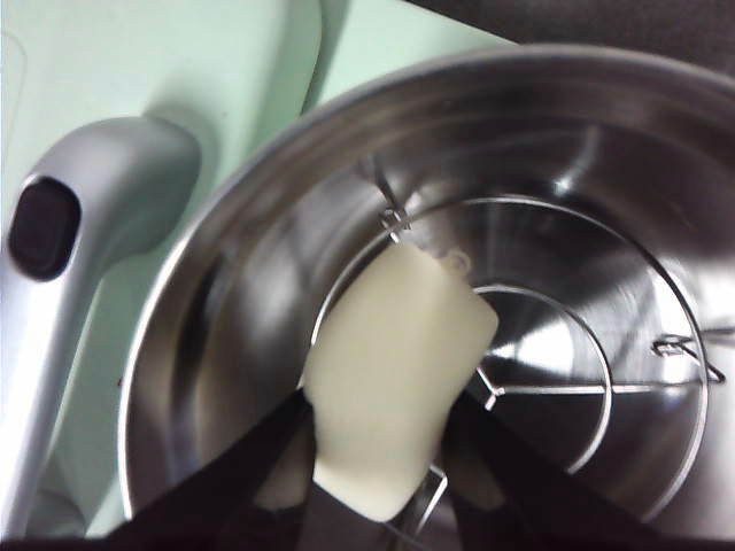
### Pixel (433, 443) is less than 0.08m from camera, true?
nope

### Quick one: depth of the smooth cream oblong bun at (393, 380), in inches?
Looks like 4in.

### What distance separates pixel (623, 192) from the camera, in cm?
Roughly 13cm from the viewpoint.

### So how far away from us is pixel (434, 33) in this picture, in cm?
About 16cm.

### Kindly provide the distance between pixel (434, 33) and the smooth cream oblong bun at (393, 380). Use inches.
roughly 4in

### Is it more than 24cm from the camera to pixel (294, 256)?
nope

